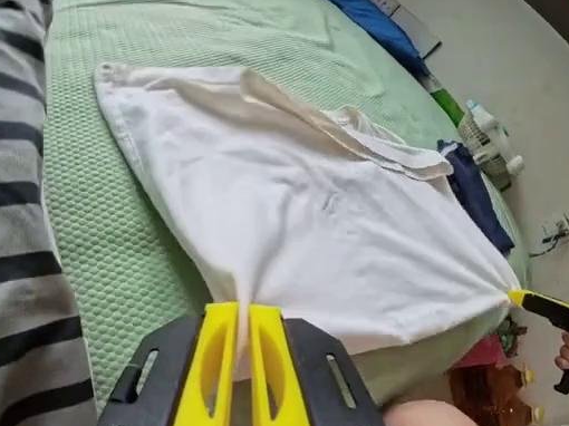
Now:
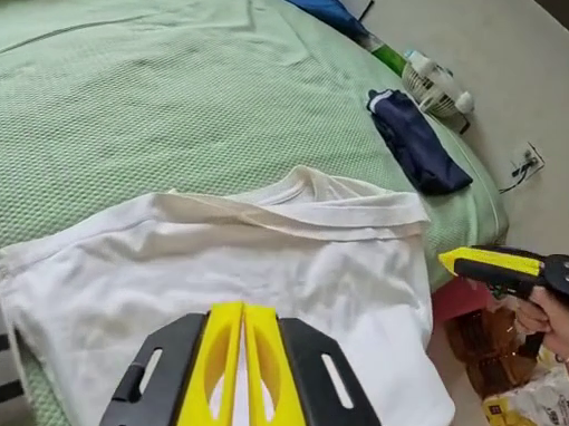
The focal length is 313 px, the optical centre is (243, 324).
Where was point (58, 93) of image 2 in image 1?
[145, 69]
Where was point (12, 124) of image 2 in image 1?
[90, 92]
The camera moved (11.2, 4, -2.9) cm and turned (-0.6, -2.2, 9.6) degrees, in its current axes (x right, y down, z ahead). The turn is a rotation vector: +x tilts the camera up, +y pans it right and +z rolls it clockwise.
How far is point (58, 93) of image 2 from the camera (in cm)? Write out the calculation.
Match in image 1: (145, 69)
Lens distortion: too large to triangulate
Estimated depth ≈ 35.2 cm
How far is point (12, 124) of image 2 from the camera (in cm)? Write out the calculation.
Match in image 1: (90, 92)
Lens distortion: too large to triangulate
Estimated depth ≈ 31.0 cm
